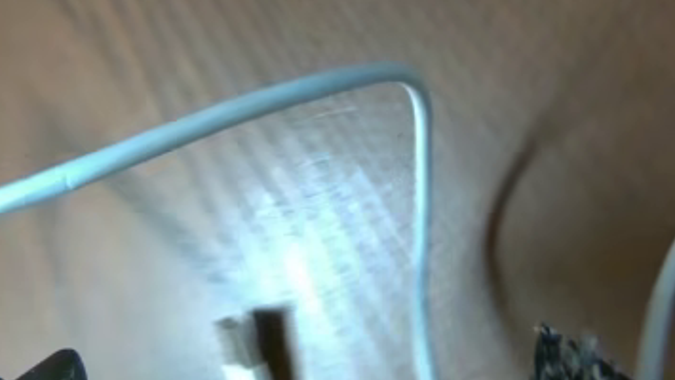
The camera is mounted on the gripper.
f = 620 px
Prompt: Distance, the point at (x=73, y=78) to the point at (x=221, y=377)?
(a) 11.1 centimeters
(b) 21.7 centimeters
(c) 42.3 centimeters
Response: a

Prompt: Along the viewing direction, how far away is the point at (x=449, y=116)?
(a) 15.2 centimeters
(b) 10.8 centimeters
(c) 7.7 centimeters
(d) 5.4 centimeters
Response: a

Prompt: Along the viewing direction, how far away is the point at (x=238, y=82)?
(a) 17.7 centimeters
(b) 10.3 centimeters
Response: a

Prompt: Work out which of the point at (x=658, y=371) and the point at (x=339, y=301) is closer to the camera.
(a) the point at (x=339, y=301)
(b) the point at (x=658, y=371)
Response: b

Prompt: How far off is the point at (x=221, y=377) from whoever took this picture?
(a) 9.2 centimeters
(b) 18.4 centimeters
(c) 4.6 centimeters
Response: b

